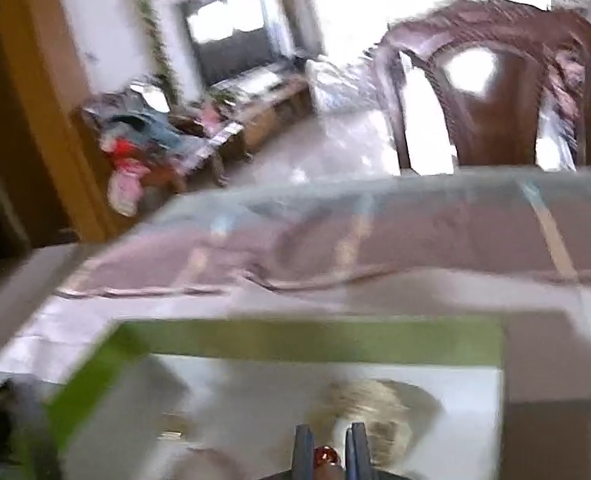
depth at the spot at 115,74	3.32 meters
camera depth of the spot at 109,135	2.96 meters
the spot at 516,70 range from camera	0.77 meters
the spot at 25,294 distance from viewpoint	2.91 meters
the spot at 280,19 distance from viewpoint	5.31 meters
